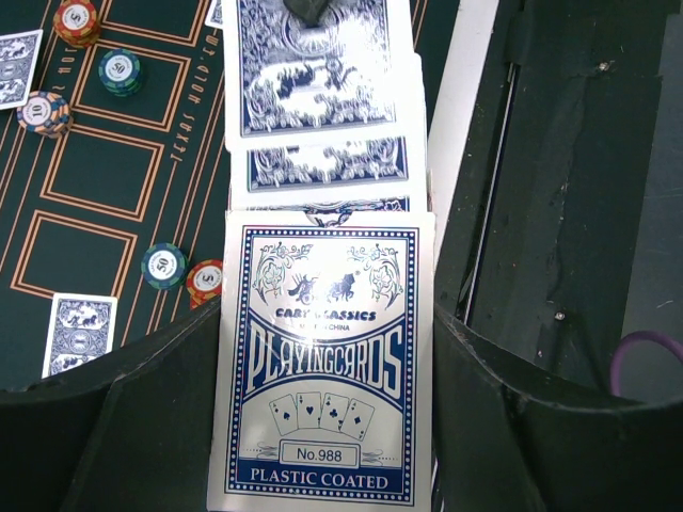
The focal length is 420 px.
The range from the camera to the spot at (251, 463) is 12.0 cm.
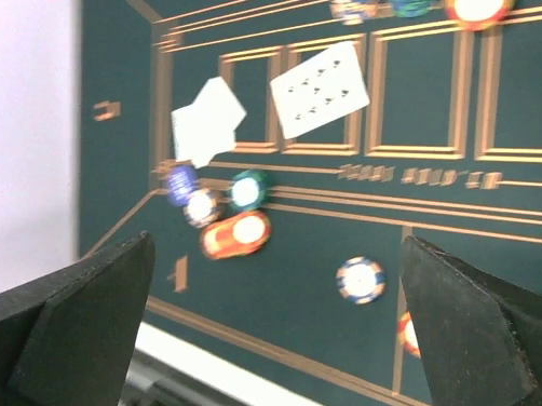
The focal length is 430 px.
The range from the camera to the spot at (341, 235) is 39.3 cm.
